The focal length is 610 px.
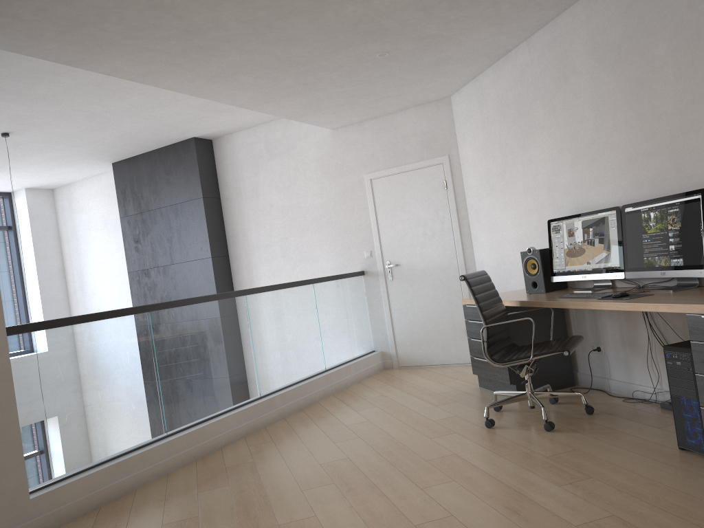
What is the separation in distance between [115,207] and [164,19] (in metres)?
5.65

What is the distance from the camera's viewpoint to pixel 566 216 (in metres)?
4.56

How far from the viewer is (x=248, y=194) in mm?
7440

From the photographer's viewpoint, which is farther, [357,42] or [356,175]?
[356,175]

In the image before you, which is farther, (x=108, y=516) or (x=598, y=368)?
(x=598, y=368)

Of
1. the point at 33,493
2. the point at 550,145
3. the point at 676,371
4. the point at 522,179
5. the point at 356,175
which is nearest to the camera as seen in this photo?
the point at 676,371

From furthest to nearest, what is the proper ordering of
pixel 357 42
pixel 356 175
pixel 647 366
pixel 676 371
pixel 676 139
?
pixel 356 175
pixel 357 42
pixel 647 366
pixel 676 139
pixel 676 371

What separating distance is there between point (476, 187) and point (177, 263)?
392cm

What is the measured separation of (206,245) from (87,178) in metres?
2.73

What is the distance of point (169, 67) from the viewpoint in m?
4.22

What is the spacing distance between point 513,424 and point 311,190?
3.90 m

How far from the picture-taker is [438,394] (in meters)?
5.07

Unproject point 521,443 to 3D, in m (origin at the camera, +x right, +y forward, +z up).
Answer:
(0.98, 3.51, -1.03)

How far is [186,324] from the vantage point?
4.38 meters

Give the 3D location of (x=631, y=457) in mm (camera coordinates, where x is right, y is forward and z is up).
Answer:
(1396, 3045, -966)

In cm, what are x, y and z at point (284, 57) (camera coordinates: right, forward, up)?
(-48, 435, 147)

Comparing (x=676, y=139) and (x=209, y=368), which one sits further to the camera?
(x=209, y=368)

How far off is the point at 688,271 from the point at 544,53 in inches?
81.6

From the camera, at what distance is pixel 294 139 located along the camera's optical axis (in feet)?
23.1

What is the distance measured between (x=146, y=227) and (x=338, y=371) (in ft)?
11.7

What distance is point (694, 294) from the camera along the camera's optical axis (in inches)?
123

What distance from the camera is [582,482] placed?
111 inches

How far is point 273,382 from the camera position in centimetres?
514
